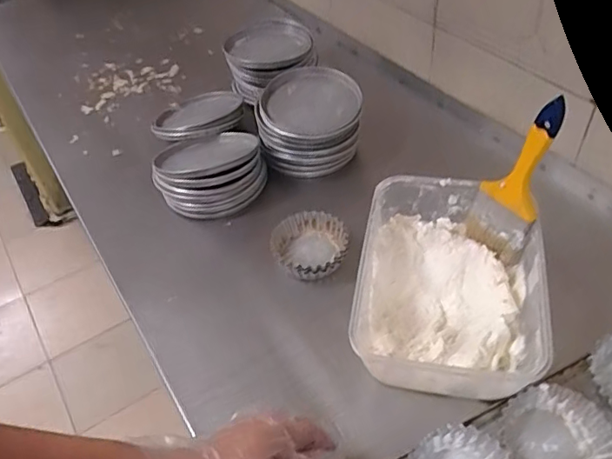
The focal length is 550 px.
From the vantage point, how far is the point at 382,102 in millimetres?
1044

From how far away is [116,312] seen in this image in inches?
65.45

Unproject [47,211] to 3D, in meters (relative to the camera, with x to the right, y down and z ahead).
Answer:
(-1.011, -0.070, 2.135)

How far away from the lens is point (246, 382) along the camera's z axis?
62.3 cm

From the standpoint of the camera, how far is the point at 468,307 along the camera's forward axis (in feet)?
2.064

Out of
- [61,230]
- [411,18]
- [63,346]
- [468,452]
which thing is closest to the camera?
[468,452]

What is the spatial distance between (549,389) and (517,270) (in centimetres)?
15.1

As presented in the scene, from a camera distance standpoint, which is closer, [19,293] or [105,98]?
[105,98]

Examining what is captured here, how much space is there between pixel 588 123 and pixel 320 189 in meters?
0.389

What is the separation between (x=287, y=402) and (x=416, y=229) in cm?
26.9

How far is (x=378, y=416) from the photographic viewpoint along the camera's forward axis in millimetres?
599

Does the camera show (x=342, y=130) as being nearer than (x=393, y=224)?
No

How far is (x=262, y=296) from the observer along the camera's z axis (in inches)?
27.27

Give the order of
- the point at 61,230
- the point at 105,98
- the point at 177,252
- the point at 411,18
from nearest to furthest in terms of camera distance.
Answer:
1. the point at 177,252
2. the point at 411,18
3. the point at 105,98
4. the point at 61,230

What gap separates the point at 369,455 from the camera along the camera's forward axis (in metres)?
0.549

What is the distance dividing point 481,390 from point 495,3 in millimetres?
538

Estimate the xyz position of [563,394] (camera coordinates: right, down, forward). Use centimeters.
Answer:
(25.7, 16.4, 54.5)

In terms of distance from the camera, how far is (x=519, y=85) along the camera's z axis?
0.786 meters

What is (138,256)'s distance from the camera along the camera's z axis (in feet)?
2.798

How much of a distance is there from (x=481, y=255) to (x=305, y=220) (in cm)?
23.5

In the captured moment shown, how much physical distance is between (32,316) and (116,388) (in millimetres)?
404

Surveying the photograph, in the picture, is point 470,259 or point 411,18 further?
point 411,18

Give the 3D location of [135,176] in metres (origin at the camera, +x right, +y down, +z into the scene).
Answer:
(-0.283, -0.089, 0.904)
